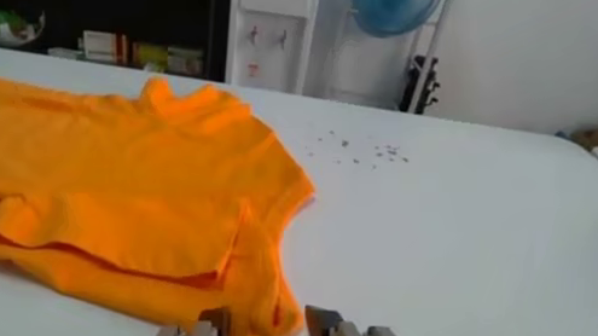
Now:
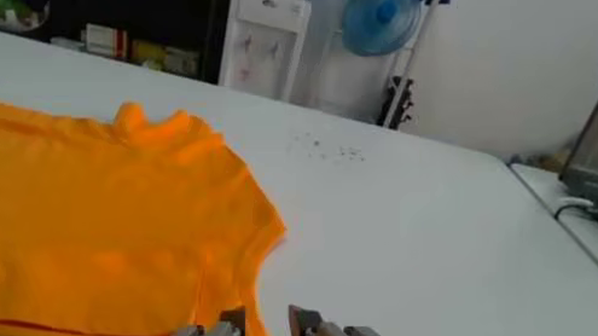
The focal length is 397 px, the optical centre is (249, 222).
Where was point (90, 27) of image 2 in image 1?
[87, 33]
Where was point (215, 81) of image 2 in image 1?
[222, 79]
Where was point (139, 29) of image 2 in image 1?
[138, 35]
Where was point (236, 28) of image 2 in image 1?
[239, 19]
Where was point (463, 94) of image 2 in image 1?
[494, 70]
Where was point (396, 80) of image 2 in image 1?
[420, 60]
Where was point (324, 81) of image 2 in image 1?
[339, 69]
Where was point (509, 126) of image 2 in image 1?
[549, 100]
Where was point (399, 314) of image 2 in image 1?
out of view
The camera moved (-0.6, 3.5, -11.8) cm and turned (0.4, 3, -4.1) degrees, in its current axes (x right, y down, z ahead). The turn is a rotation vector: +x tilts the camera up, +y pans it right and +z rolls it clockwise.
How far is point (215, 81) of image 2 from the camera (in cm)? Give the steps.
Same point in image 1: (222, 79)
Lens distortion: small
Without the rotation = (222, 79) rotated by (-0.4, -3, 4.1) degrees = (211, 79)
Disparity in x = 211 - 215 = -4 px, too small to triangulate
Depth ≈ 176.7 cm
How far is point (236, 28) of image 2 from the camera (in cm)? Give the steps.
Same point in image 1: (239, 19)
Lens distortion: small
Without the rotation = (239, 19) rotated by (-0.4, -3, 4.1) degrees = (233, 21)
Disparity in y = 21 - 28 = -7 px, too small to triangulate
Depth ≈ 148.1 cm
